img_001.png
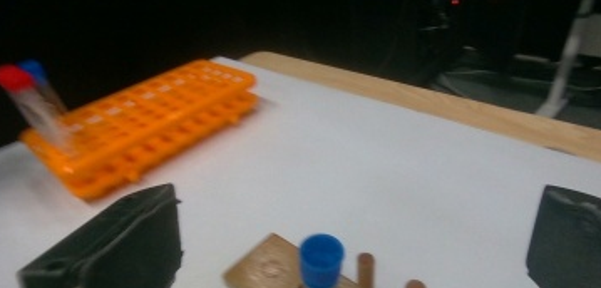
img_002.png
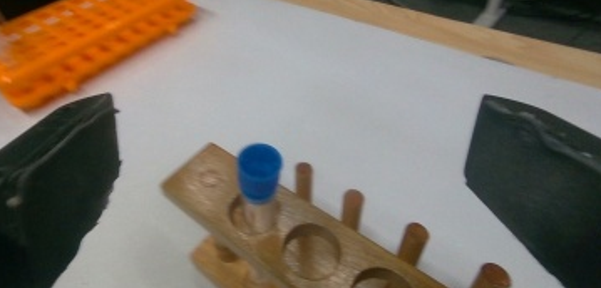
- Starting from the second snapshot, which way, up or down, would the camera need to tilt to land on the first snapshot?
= up
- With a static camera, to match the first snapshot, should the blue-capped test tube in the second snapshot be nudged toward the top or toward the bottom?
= toward the bottom
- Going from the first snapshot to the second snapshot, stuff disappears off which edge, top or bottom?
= top
